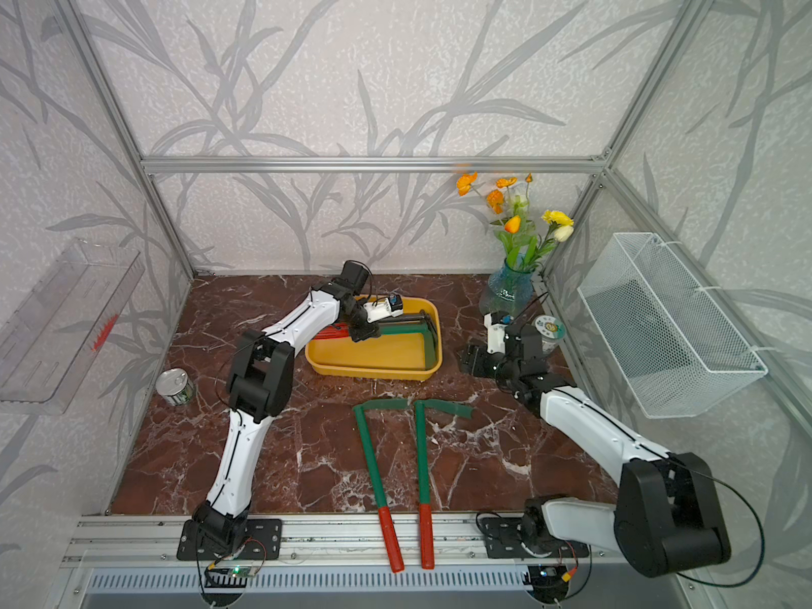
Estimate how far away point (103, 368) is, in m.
0.855
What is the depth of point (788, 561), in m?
0.586
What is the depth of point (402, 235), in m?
1.173
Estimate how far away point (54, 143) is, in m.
0.716
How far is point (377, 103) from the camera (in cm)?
87.4
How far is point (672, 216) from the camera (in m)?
0.801
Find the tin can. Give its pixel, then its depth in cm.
(173, 384), 91.9 cm
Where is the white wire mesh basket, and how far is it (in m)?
(688, 364), 0.610 m
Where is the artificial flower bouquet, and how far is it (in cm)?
(524, 244), 96.5 cm
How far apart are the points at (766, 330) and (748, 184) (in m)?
0.252
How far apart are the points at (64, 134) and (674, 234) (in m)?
1.267
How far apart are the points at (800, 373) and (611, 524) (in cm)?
41.2
